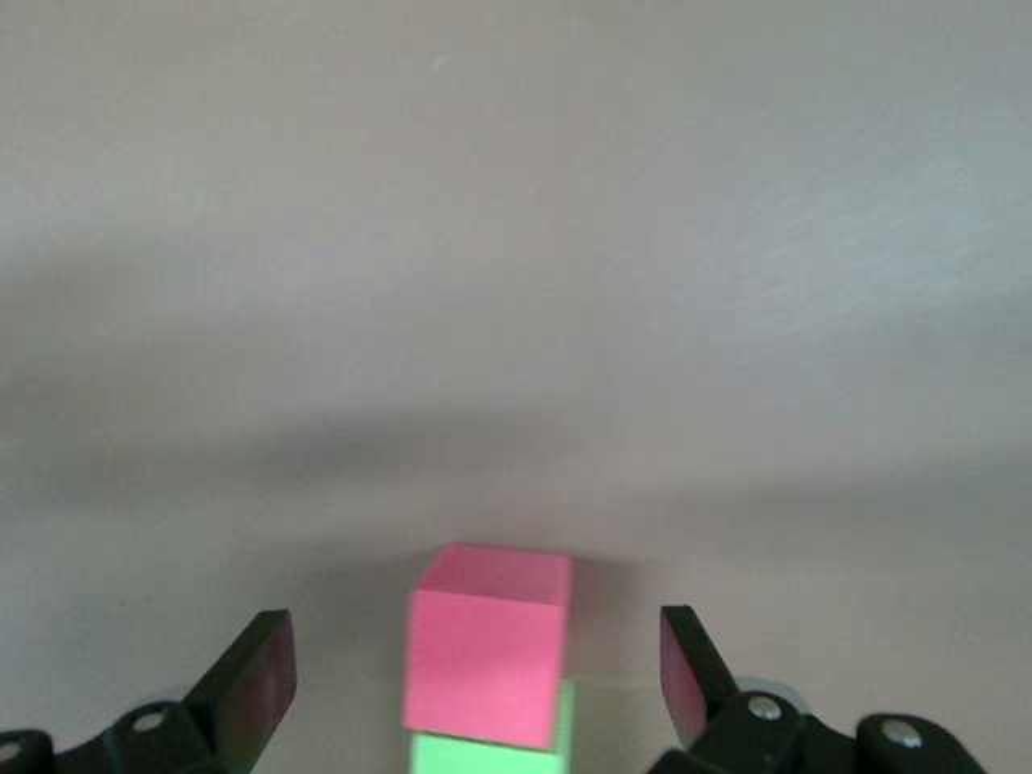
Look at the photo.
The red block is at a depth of 242 mm.
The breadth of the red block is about 62 mm.
